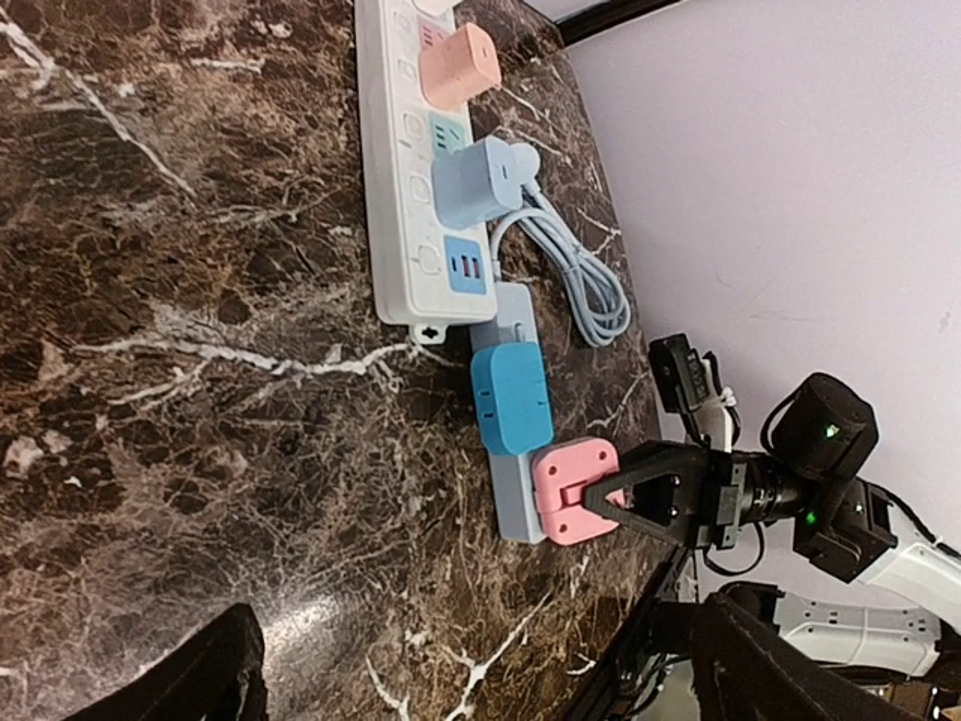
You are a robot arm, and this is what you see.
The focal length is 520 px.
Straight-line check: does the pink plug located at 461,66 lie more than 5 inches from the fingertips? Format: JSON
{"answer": true}

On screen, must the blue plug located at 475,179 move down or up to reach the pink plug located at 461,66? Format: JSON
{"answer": "up"}

